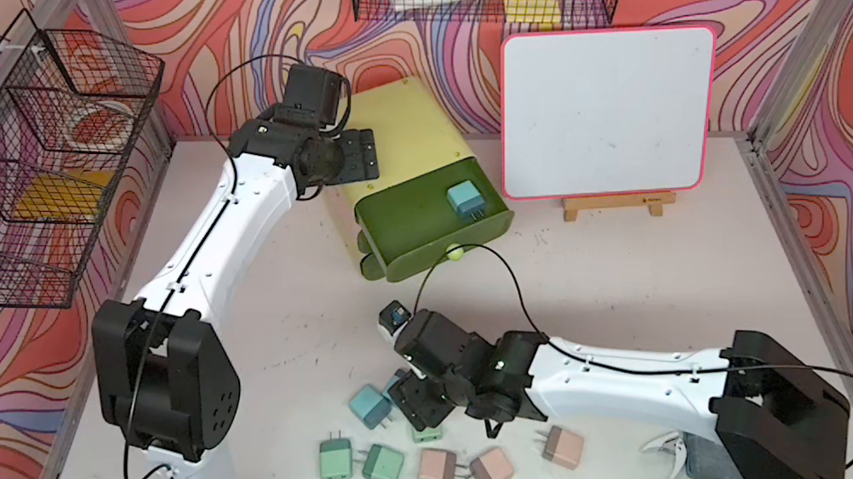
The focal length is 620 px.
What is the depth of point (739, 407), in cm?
45.8
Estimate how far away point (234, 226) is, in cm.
53.9
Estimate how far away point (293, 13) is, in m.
1.055
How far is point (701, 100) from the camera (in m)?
1.025
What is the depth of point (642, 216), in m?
1.099
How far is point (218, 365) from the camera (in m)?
0.495
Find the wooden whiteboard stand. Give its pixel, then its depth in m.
(656, 199), 1.062 m
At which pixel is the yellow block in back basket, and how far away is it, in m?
(546, 14), 0.844 m
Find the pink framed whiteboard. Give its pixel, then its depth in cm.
(586, 111), 102.3 cm
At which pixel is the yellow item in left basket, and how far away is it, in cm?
(70, 196), 72.9 cm
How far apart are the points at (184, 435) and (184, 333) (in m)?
0.090
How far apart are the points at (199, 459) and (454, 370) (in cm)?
25.1
